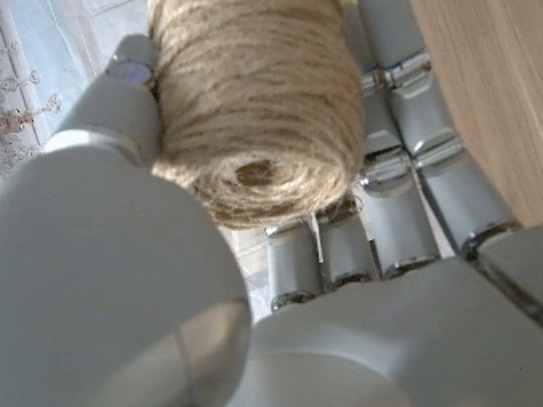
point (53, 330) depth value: 0.044 m
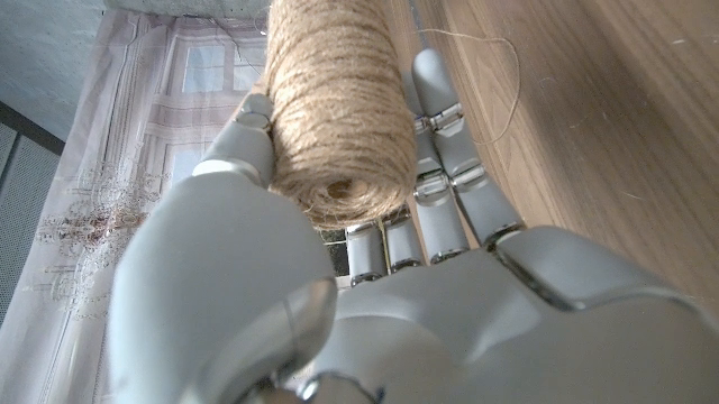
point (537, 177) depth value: 0.273 m
